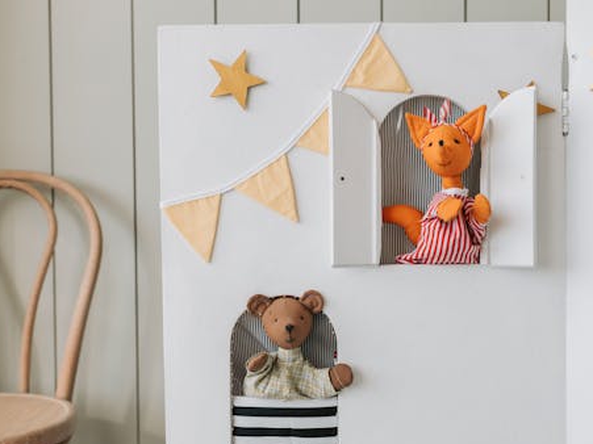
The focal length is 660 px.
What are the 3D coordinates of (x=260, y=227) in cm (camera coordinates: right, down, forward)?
(-6, 1, 111)

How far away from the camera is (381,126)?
3.71 feet

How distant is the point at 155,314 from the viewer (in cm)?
148

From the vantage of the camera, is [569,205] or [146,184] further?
[146,184]

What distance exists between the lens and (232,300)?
1115mm

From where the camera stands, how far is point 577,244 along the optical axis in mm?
1084

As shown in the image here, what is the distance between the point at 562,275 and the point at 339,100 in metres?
0.47

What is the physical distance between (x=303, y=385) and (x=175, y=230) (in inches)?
13.2

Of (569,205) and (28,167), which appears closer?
(569,205)

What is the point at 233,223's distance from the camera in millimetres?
1112

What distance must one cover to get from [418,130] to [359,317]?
322mm

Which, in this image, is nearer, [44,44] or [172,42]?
[172,42]

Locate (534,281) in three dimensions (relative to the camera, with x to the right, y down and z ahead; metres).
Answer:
(0.40, 0.10, 1.10)

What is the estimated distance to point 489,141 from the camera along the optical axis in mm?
1084

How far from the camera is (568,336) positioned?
1095mm

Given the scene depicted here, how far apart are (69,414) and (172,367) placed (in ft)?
0.74

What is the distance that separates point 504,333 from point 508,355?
0.12ft

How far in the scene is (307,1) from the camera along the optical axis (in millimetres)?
1464

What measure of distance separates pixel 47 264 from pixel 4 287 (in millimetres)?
185

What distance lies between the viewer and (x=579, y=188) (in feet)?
3.54

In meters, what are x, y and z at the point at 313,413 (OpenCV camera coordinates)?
(0.03, 0.32, 1.11)
